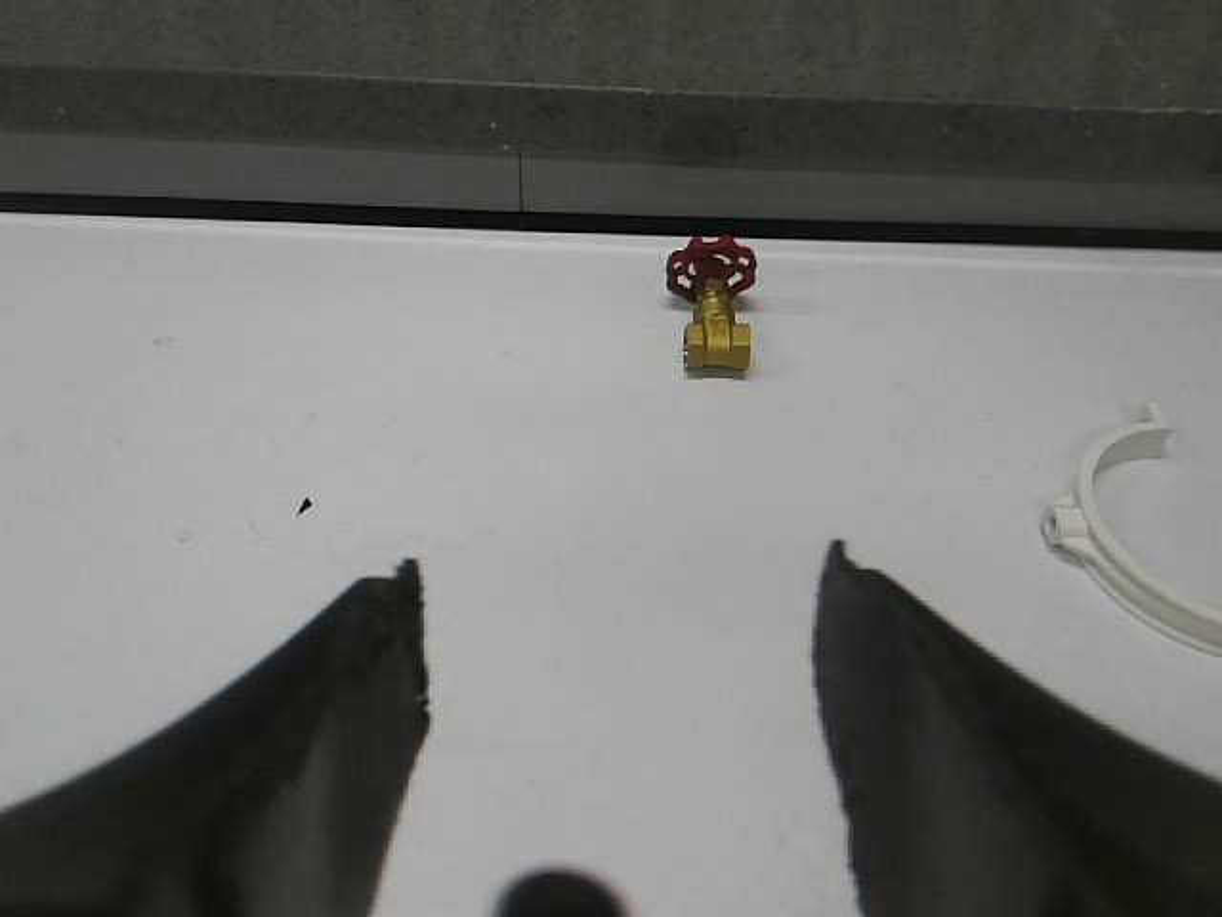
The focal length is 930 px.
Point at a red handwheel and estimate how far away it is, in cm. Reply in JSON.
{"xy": [711, 258], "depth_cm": 51.7}
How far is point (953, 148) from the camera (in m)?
0.550
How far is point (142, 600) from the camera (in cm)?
39.3
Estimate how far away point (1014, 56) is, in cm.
57.9
